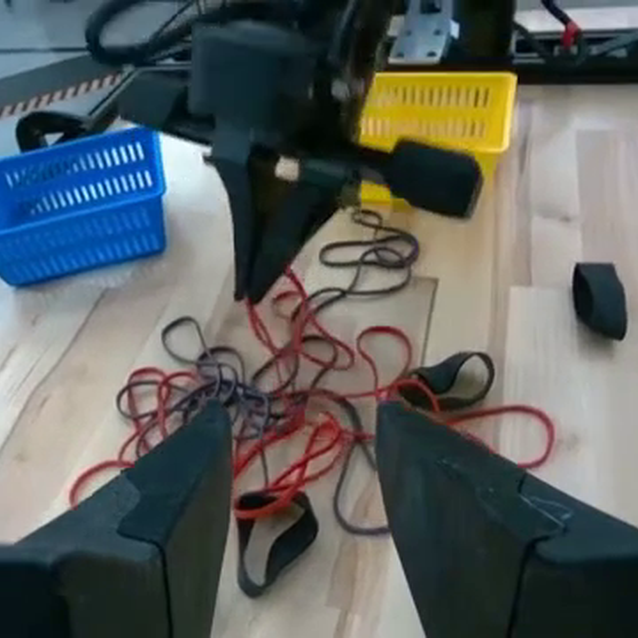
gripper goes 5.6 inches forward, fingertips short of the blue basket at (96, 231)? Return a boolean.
True
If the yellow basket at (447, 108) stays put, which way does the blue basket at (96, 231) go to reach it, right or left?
Right
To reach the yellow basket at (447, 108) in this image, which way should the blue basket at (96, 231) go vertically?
Up
